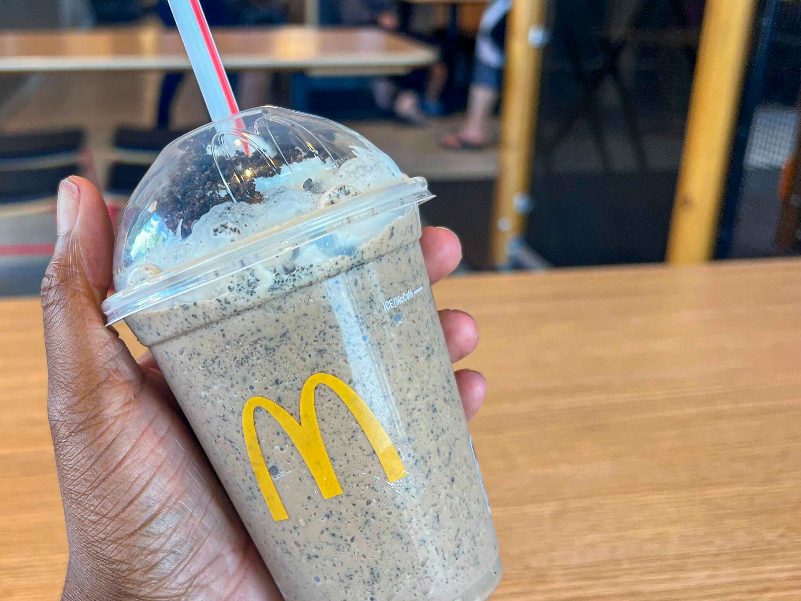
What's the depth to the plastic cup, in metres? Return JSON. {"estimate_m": 0.320}
